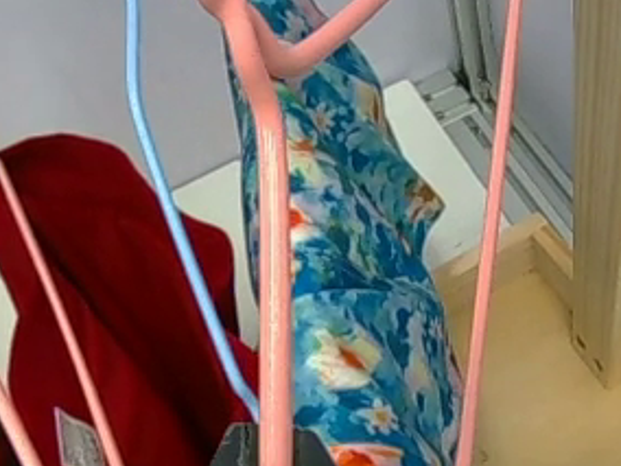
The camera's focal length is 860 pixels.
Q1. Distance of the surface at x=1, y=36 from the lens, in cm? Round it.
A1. 71 centimetres

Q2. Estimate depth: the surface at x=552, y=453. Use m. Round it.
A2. 0.61 metres

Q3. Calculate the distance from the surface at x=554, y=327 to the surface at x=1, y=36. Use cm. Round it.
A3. 50 centimetres

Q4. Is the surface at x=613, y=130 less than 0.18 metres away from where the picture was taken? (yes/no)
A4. no

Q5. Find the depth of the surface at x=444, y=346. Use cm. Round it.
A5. 41 centimetres

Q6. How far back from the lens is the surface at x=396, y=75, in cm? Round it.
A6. 90 centimetres

